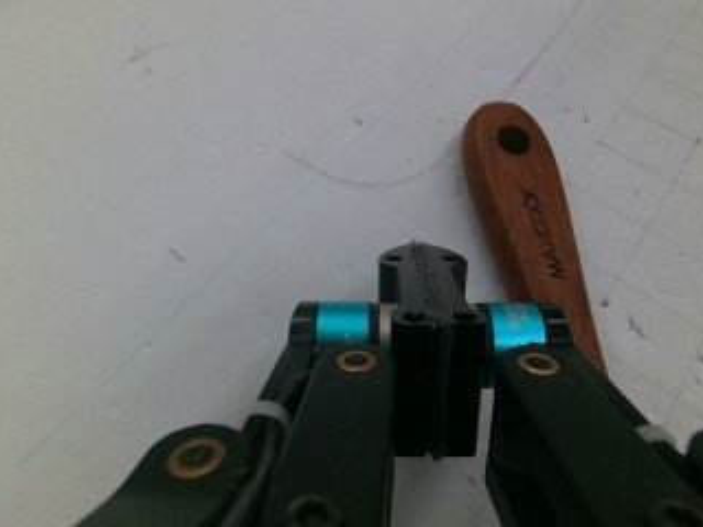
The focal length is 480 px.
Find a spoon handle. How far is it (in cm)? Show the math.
Pixel: (532, 216)
Opposite edges: (491, 252), (572, 231)
Apparent size = sqrt((572 - 491)^2 + (252 - 231)^2) = 84 px
Actual size: about 2.1 cm
Depth = focal length * actual size / apparent size = 480 * 2.1 / 84 = 12.0 cm
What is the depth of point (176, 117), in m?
0.147
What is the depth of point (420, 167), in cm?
14.0
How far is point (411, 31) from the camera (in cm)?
16.8
